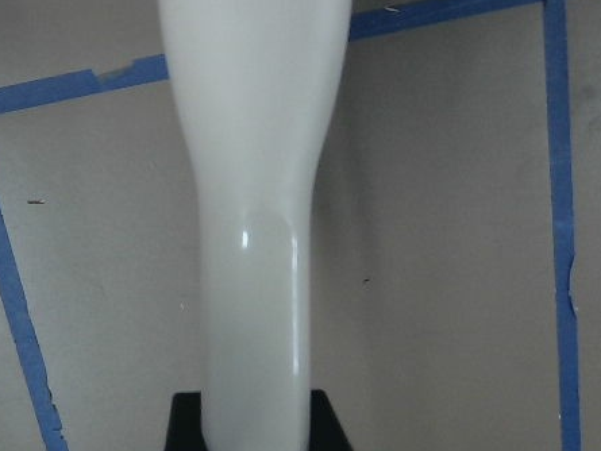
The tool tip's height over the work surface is 12 cm.
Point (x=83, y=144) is 0 cm above the work surface.
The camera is 25 cm above the work surface.
